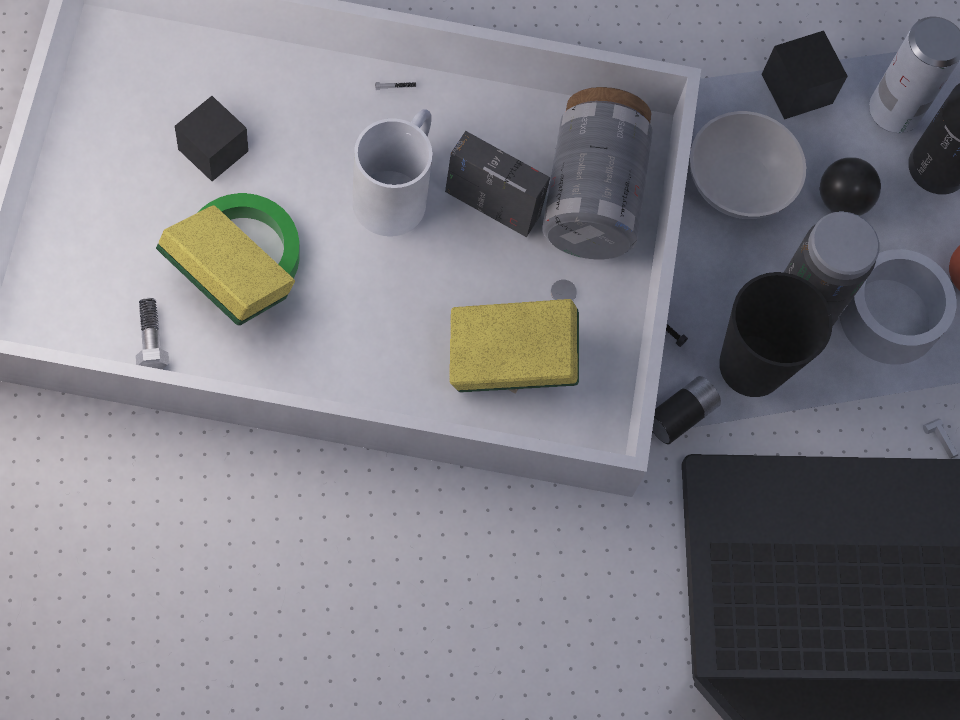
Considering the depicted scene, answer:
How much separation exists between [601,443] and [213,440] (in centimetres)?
34.4

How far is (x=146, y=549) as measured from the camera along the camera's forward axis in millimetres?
1514

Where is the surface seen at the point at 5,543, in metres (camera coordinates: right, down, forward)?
(-0.404, 0.156, 1.506)

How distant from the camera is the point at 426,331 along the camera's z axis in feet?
5.267

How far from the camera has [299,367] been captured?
1.582m

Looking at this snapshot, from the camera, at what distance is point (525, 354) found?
1551mm

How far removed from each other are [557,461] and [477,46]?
0.411 meters

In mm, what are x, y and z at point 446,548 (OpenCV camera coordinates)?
(-29, 164, 1537)

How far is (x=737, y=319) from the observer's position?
1.580m

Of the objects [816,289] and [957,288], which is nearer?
[816,289]

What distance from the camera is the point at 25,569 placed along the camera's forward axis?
59.03 inches

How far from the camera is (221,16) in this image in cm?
167.8

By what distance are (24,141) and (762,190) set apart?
2.248 ft

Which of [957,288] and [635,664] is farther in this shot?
[957,288]

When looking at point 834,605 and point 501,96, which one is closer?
point 834,605

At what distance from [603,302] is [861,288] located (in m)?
0.235

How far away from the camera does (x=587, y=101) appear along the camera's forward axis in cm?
162.2
